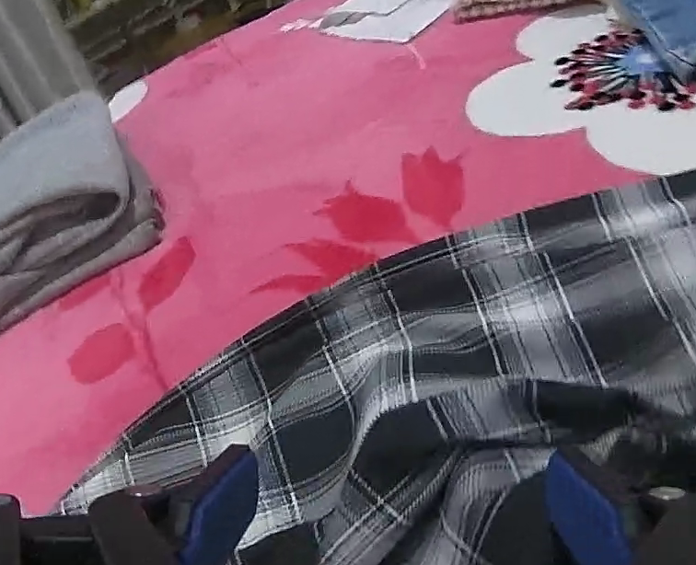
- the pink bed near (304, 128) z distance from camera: 48.5 centimetres
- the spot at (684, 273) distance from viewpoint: 24.4 centimetres
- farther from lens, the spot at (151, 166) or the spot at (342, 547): The spot at (151, 166)
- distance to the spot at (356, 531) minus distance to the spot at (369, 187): -18.7 centimetres
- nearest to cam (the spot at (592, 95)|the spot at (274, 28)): The spot at (592, 95)
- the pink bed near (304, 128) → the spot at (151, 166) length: 14.2 centimetres
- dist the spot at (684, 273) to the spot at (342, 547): 16.4 centimetres
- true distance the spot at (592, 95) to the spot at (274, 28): 42.1 centimetres
